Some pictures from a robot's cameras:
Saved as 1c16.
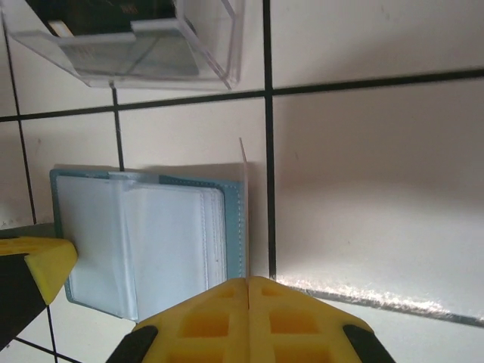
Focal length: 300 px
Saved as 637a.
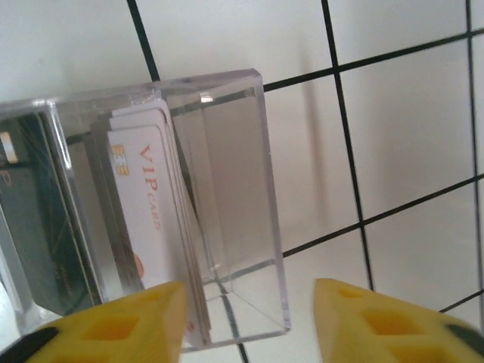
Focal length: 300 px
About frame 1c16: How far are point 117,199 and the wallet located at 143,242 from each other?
33 mm
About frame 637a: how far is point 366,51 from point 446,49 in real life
61 mm
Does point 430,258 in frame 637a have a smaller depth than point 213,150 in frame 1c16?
No
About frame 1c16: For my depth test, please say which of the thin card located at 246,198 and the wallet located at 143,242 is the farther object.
The wallet
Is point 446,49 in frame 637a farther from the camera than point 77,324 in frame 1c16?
No
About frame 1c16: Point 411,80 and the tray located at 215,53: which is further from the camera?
The tray located at 215,53
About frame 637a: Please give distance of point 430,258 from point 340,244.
82 mm
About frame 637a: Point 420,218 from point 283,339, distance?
128 mm
